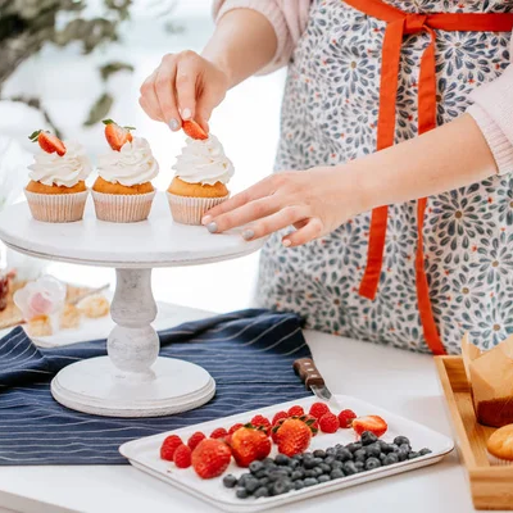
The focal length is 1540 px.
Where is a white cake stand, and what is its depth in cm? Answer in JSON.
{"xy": [128, 305], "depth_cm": 161.7}
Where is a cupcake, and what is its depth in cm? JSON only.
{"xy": [199, 177], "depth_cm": 164.0}
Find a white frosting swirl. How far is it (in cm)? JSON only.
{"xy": [62, 166], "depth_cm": 165.6}
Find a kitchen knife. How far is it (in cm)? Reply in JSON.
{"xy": [314, 380], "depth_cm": 164.9}
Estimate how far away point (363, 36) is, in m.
1.773
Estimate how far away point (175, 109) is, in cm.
172.4
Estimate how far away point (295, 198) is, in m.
1.578
